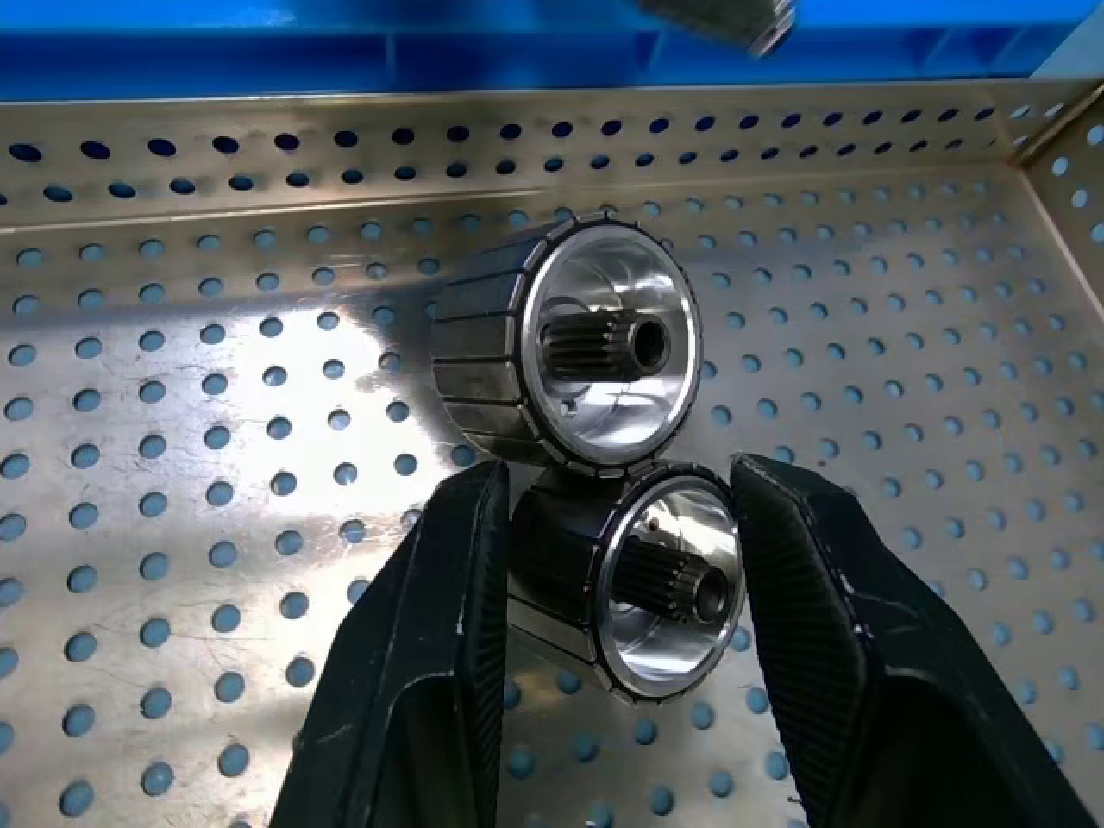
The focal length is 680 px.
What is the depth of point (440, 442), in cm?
17.8
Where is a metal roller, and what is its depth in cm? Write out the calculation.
Location: (627, 568)
Opposite edges: (627, 476), (627, 699)
Apparent size = 699 - 476 = 223 px
Real size ≈ 3.3 cm
Depth = focal length · real size / apparent size = 680 · 3.3 / 223 = 10.1 cm
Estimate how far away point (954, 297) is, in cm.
22.6
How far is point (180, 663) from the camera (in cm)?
14.7
